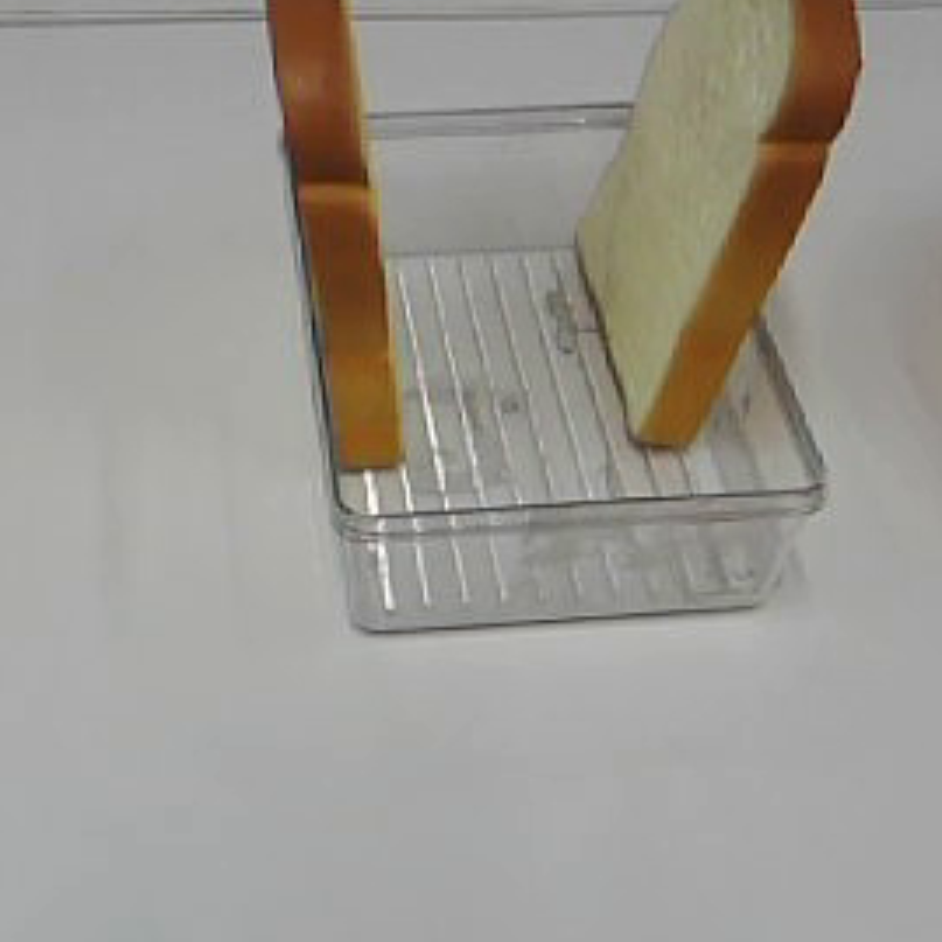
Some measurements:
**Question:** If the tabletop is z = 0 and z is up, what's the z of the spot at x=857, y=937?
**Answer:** 0 mm

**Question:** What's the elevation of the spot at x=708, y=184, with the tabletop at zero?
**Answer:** 89 mm

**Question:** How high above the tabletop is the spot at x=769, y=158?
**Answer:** 113 mm

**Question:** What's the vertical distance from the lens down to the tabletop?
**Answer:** 354 mm

